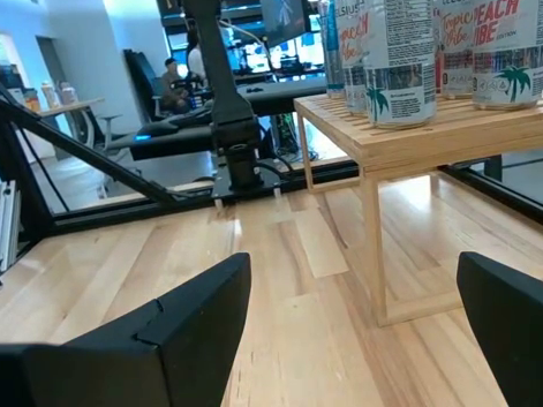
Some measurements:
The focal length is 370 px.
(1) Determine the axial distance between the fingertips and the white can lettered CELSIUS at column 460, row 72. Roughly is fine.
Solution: About 31 cm.
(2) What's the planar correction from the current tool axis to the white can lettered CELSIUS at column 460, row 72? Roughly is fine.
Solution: Right by 13 cm; up by 5 cm.
